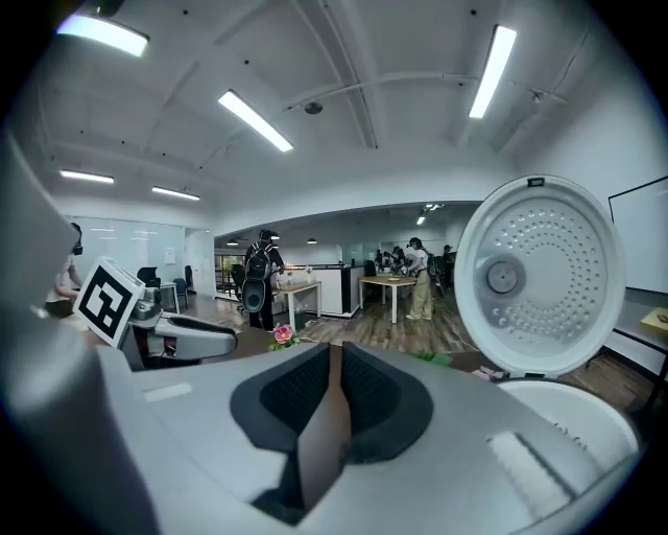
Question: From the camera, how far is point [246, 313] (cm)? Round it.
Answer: 319 cm

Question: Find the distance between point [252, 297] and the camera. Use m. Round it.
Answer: 2.08 m

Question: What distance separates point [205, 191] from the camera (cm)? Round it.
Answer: 393 cm

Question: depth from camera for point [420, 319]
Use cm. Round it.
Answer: 264 cm

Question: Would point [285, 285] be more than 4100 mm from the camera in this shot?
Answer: no

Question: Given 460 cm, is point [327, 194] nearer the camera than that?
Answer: yes

